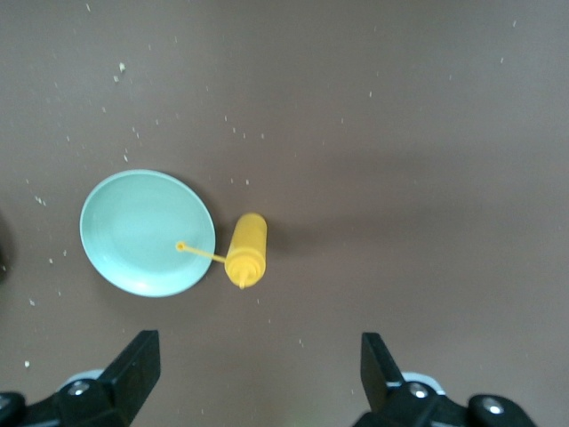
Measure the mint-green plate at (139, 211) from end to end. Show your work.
Physical size ~ 19.7 cm
Edge pixels: (80, 233), (214, 233)
Size in the image = 214 - 80 = 134 px
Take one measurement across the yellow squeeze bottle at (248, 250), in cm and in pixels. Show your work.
Physical size ~ 4.5 cm
Edge pixels: (229, 250), (265, 251)
Size in the image = sqrt((265 - 229)**2 + (251 - 250)**2) = 36 px
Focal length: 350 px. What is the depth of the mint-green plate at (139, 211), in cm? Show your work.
Distance from the camera = focal length * physical size / size in the image = 350 * 19.7 / 134 = 51.5 cm
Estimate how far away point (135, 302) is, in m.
0.570
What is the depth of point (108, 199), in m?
0.502
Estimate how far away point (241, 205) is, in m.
0.526
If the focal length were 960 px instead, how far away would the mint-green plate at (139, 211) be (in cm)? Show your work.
Distance from the camera = focal length * physical size / size in the image = 960 * 19.7 / 134 = 141.1 cm
